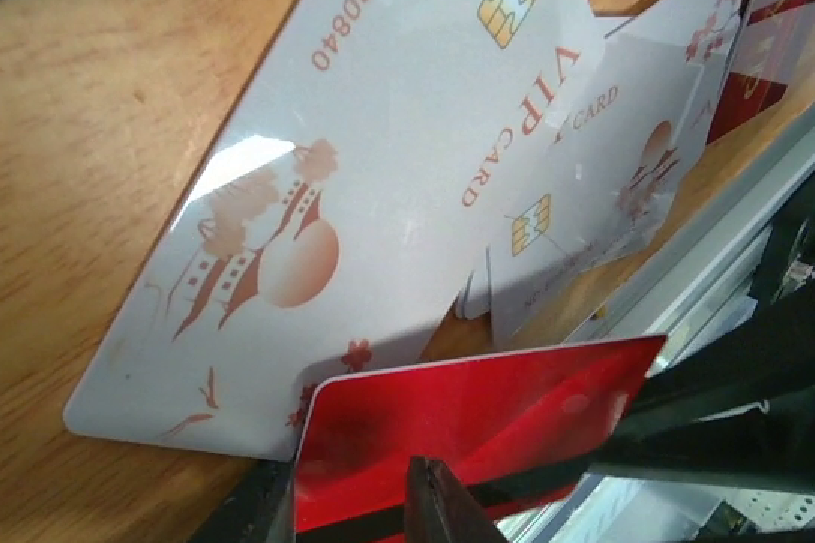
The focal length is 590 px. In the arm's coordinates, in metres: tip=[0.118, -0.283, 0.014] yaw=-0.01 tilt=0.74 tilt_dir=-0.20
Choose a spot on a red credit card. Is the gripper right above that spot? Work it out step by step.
Red credit card: at (470, 414)
Spot straight below the gripper: (338, 480)
Offset right in the picture ≈ 0.027 m
Offset up in the picture ≈ 0.002 m
Picture right, in the arm's axes = (cos(yaw), sin(yaw)) = (cos(-0.01), sin(-0.01)) = (1.000, -0.010)
Picture up, in the arm's axes = (-sin(yaw), cos(yaw)) = (0.010, 1.000)
Move = offset right × picture right + offset up × picture up = 0.027 × (1.000, -0.010) + 0.002 × (0.010, 1.000) = (0.027, 0.002) m
Goal = tip + move = (0.118, -0.283) + (0.027, 0.002) = (0.145, -0.281) m
Distance to move = √(0.027² + 0.002²) = 0.027 m
Lined up (within 0.02 m)? 0.027 ≥ 0.02, so no
